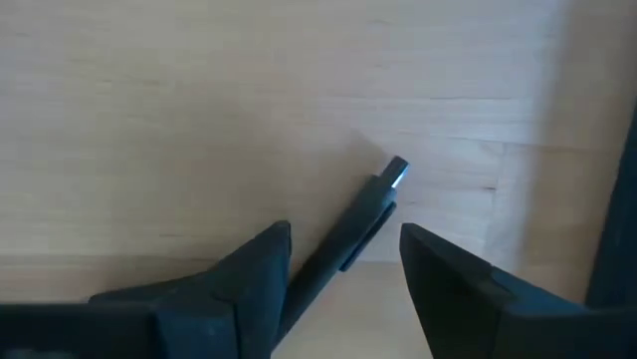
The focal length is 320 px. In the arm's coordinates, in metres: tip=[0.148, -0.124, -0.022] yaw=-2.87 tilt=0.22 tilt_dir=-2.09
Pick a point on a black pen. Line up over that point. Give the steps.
Black pen: pixel (363, 224)
Going straight down, the gripper lands at: (350, 234)
Offset right in the picture ≈ 0.000 m
Offset up in the picture ≈ 0.008 m
Picture right, in the arm's axes = (cos(yaw), sin(yaw)) = (cos(-2.87), sin(-2.87)) = (-0.963, -0.268)
Picture up, in the arm's axes = (-sin(yaw), cos(yaw)) = (0.268, -0.963)
Move = offset right × picture right + offset up × picture up = 0.000 × (-0.963, -0.268) + 0.008 × (0.268, -0.963) = (0.002, -0.008) m
Goal = tip + move = (0.148, -0.124) + (0.002, -0.008) = (0.150, -0.132) m
Length of the move = √(0.002² + (-0.008)²) = 0.008 m
Lined up to begin with (within 0.02 m)? 0.008 < 0.02, so yes
